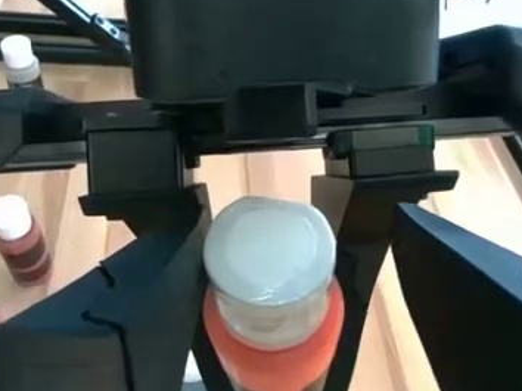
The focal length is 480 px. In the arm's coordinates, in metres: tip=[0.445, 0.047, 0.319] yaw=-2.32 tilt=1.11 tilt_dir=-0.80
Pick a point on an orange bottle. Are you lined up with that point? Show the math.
Orange bottle: at (270, 303)
Going straight down, the gripper lands at: (311, 227)
Gap right in the image ≈ -0.010 m
Gap up in the image ≈ -0.020 m
Image right, in the arm's axes = (cos(yaw), sin(yaw)) = (cos(-2.32), sin(-2.32)) = (-0.681, -0.732)
Image up, in the arm's axes = (-sin(yaw), cos(yaw)) = (0.732, -0.681)
Move = gap right × image right + gap up × image up = -0.010 × (-0.681, -0.732) + (-0.020) × (0.732, -0.681) = (-0.008, 0.021) m
Goal = tip + move = (0.445, 0.047) + (-0.008, 0.021) = (0.437, 0.068) m
Distance to move = √((-0.008)² + 0.021²) = 0.022 m
Lined up (within 0.02 m)? 0.022 ≥ 0.02, so no
